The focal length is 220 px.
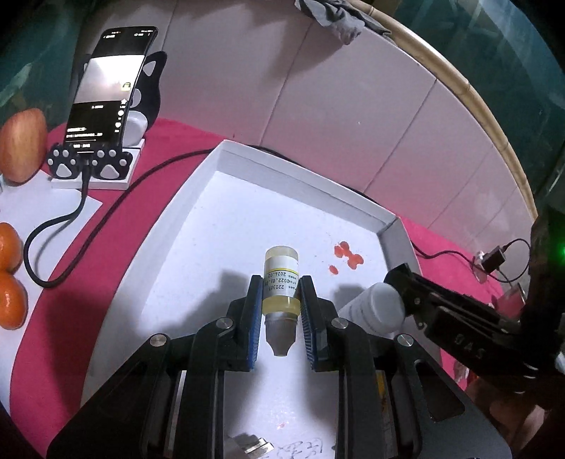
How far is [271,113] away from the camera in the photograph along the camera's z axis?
0.277 metres

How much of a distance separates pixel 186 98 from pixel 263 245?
251mm

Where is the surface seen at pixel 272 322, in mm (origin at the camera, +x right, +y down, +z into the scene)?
(-3, 44, 97)

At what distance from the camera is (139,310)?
0.373 feet

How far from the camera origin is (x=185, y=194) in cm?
16.0

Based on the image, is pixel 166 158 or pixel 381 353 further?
pixel 166 158

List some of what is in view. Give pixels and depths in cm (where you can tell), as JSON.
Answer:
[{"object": "cat-shaped stand", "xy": [151, 97], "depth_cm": 18.4}, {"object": "apple", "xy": [21, 144]}, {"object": "white bottle", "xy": [374, 309], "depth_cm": 12.2}, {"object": "white tray", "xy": [300, 176], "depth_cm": 24.6}, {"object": "small yellow dropper bottle", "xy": [281, 282], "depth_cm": 10.8}]

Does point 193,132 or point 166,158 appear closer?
point 166,158

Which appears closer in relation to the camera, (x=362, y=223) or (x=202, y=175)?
(x=202, y=175)

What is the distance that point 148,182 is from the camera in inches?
7.55

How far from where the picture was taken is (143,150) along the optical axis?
0.713ft

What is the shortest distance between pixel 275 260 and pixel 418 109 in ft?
1.034

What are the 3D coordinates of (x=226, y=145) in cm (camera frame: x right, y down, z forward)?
(-5.8, -9.4, 22.1)

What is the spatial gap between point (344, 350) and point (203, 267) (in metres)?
0.127

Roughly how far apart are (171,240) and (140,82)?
0.607 ft

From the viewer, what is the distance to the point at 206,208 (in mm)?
200

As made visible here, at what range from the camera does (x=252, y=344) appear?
0.233ft

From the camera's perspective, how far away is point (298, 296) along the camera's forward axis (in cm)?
10.8
